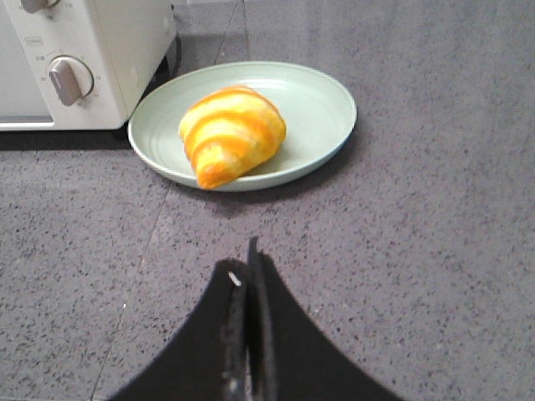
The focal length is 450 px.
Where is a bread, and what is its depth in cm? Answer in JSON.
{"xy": [234, 128], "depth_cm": 31.9}
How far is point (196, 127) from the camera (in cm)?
32.8
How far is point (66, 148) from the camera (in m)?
0.426
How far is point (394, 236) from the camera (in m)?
0.301
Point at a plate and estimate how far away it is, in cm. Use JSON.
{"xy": [316, 105], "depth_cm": 42.3}
